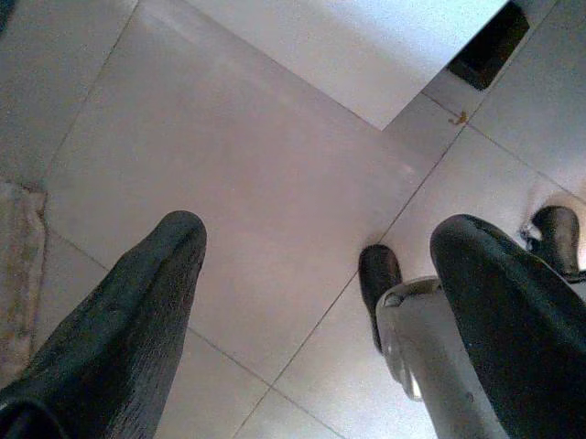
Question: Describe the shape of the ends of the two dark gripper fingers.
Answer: The gripper fingers taper to blunt, rounded tips.

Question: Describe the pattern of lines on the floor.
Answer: Thin dark straight lines cross the floor in a grid, running diagonally through the photo.

Question: How far apart are the point at (438, 31) and the tiled floor at pixel (211, 175) in real space, point to point?
Answer: 45.1 cm.

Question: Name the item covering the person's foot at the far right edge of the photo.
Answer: a black shoe

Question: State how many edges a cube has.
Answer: A cube has twelve edges.

Question: Is it the point at (0, 222) or the point at (568, 34) that's farther from the camera?
Answer: The point at (0, 222).

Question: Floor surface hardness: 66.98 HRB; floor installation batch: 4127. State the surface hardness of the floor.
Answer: 66.98 HRB

Question: Which is more close to camera, the point at (514, 25) or the point at (266, 415)?
Answer: The point at (514, 25).

